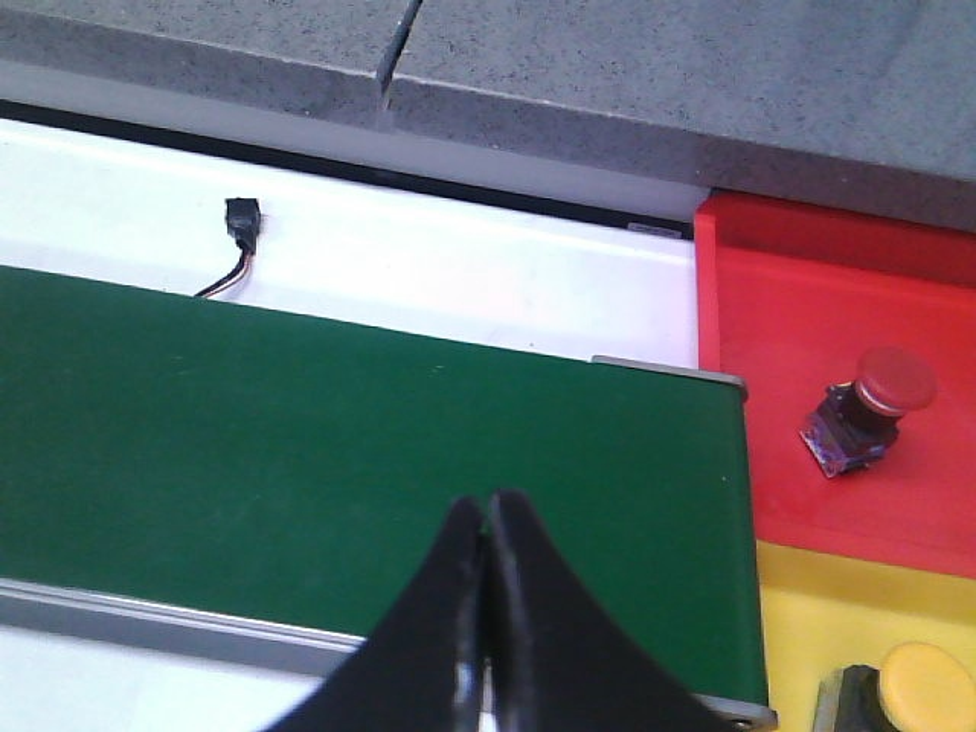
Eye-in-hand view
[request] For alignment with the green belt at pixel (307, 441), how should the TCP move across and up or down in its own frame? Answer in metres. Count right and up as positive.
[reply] -0.083, -0.086
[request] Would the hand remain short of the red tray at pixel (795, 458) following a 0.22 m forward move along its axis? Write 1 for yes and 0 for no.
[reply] 1
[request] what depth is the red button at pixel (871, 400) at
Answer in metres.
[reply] 0.376
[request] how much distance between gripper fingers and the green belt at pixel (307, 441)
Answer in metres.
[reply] 0.234
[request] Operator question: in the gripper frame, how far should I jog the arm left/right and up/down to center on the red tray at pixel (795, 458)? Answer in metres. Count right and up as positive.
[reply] +0.173, -0.139
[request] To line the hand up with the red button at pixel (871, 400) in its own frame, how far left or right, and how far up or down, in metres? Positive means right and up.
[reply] +0.188, -0.085
